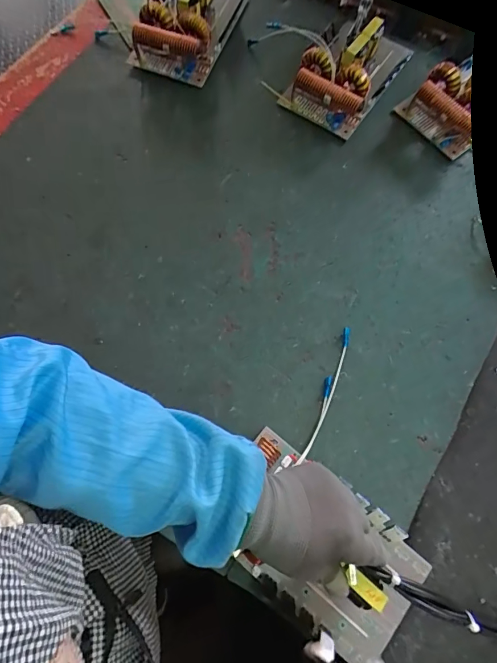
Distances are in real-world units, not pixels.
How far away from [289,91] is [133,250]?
347 millimetres

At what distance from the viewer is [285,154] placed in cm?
57.7

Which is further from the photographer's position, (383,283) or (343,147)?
(343,147)

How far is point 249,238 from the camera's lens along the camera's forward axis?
54.1 centimetres

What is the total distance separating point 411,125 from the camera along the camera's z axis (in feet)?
2.092

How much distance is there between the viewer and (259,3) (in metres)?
0.669

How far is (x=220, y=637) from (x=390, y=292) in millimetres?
1001

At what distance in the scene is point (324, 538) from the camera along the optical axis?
31.9 cm

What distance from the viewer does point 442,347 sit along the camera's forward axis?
0.515 meters

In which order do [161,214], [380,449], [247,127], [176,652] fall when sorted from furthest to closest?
[176,652], [247,127], [161,214], [380,449]

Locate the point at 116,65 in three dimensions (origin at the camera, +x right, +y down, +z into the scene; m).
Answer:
(-0.190, -0.383, 0.583)

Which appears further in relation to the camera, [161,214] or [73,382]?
[161,214]

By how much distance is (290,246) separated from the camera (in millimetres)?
541

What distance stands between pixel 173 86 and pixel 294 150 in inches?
7.96

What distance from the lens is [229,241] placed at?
0.534m

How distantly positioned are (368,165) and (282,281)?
0.240 m

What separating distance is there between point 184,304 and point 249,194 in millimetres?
188

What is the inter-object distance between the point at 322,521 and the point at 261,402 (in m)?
0.165

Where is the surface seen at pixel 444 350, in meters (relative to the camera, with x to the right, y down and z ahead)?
(0.248, 0.025, 0.514)

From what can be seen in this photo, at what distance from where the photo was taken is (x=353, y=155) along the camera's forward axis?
603mm

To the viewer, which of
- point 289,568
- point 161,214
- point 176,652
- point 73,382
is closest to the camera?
point 73,382

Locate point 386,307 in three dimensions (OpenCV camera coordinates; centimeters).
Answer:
(17.9, -3.2, 52.7)

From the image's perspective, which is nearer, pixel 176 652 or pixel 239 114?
pixel 239 114
